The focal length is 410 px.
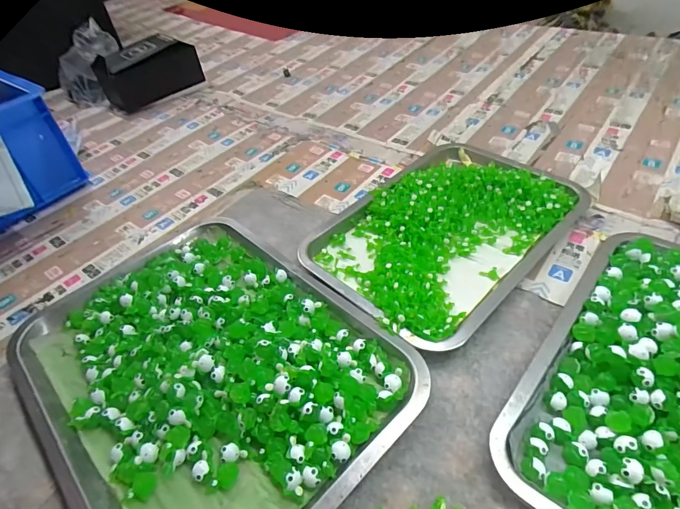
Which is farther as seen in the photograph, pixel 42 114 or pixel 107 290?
pixel 42 114

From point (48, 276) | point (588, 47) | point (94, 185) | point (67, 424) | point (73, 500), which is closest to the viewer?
point (73, 500)

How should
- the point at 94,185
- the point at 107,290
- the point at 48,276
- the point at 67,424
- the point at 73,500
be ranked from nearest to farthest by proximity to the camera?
the point at 73,500 < the point at 67,424 < the point at 107,290 < the point at 48,276 < the point at 94,185

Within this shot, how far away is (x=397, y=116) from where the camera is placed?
0.695 m

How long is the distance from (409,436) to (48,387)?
323 millimetres

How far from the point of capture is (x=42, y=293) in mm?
473

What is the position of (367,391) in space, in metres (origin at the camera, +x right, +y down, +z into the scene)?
(0.023, 0.114, 0.341)

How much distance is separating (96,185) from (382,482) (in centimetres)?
59.7

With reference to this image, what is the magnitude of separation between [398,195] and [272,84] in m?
0.480

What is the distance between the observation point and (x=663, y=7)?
145.8cm

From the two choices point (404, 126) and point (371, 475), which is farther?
point (404, 126)

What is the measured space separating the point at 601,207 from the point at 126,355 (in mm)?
543

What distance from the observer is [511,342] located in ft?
1.207

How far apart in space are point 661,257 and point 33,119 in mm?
762

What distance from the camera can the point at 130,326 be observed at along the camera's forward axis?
415 mm

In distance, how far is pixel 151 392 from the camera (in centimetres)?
34.4

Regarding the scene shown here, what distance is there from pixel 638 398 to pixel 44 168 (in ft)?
2.397

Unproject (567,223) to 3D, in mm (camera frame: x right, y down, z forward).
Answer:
(255, -35, 459)

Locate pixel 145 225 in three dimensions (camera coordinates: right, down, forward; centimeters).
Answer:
(-26.1, -3.9, 55.0)

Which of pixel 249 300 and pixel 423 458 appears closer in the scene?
pixel 423 458

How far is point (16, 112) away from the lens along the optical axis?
0.529 metres

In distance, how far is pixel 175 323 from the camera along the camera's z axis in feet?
1.328

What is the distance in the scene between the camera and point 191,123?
0.741 metres
